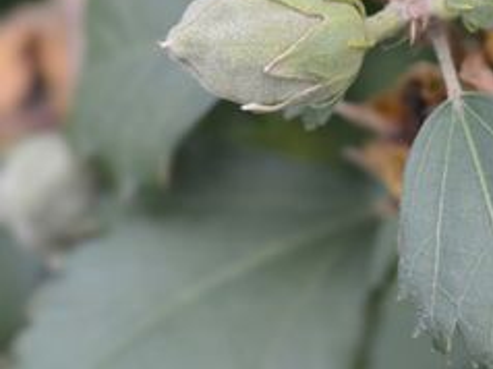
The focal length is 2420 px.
Please report the distance between the lens and the green seed pod @ x=272, y=42. Tell me briefly.

Roughly 0.252m from the viewpoint.

